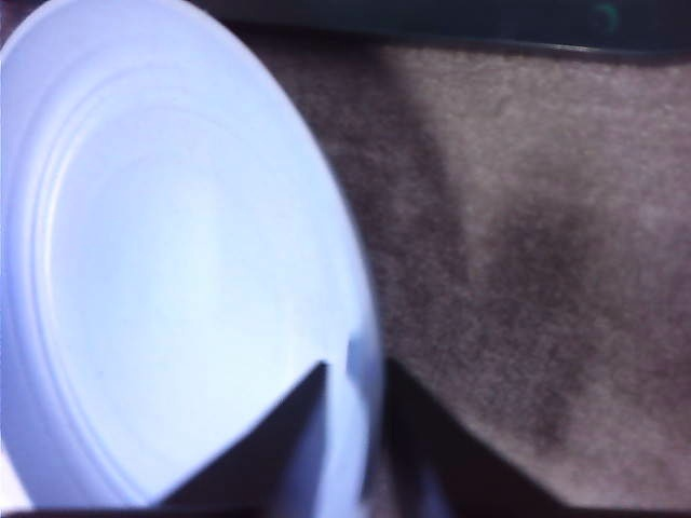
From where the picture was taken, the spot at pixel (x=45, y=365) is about 19.4 cm away.
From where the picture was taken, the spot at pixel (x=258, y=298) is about 13.8 cm away.
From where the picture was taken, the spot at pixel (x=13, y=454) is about 18.4 cm away.
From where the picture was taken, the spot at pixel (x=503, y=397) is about 11.3 cm away.
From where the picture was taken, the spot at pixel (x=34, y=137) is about 17.3 cm away.
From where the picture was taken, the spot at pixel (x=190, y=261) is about 14.9 cm away.
